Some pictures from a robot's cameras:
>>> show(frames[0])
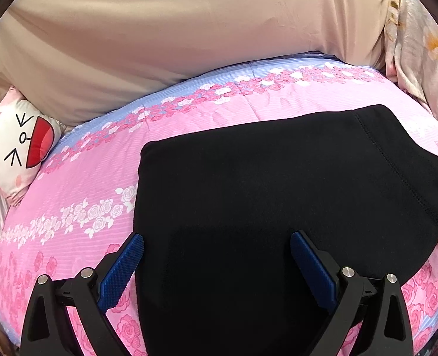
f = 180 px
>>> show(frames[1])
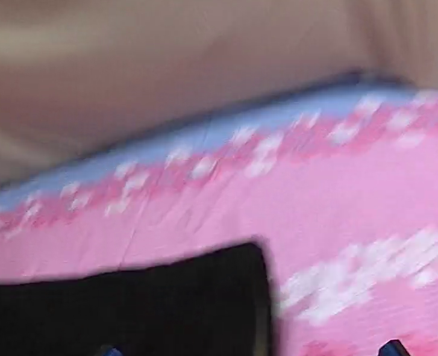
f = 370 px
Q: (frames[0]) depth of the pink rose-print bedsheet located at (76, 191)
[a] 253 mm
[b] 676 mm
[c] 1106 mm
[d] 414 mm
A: [a]
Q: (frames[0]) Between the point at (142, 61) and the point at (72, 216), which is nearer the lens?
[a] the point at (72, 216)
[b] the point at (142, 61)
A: [a]
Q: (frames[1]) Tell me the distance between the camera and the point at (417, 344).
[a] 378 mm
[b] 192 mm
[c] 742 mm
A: [b]
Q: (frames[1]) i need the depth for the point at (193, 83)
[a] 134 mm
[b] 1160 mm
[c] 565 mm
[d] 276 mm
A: [c]
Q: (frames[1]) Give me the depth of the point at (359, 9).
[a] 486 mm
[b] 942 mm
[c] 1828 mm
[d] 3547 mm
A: [a]
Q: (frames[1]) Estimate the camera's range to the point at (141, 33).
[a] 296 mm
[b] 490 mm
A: [b]
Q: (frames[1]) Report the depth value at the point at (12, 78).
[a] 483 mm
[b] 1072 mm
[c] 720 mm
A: [a]
